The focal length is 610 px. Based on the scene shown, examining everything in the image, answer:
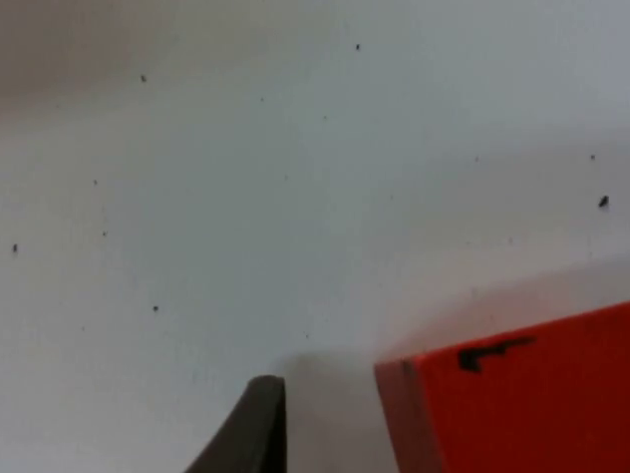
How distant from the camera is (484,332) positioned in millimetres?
140

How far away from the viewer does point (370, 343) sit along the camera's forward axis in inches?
5.45

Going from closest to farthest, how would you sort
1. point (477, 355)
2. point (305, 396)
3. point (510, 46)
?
point (477, 355), point (305, 396), point (510, 46)

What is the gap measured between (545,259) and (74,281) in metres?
0.110

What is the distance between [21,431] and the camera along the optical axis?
0.131m

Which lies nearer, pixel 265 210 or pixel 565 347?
pixel 565 347

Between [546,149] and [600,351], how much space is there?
74 millimetres

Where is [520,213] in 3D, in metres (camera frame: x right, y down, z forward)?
(0.049, -0.006, 0.147)

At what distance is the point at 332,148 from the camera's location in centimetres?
14.9

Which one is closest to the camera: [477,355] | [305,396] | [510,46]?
[477,355]

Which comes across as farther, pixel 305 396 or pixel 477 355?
pixel 305 396

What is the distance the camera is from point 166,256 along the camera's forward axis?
0.464 ft

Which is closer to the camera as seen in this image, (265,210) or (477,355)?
(477,355)

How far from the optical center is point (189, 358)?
0.136m

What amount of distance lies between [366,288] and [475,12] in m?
0.078

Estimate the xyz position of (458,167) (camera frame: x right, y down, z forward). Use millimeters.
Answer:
(35, -17, 149)

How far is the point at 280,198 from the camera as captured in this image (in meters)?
0.146

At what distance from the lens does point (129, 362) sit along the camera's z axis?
5.34 inches

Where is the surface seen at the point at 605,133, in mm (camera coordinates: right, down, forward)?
(72, -26, 153)

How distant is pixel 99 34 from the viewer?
0.154m

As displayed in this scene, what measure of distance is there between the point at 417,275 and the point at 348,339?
0.022m

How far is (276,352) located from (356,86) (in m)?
0.069

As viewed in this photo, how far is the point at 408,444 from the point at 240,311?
0.159 feet
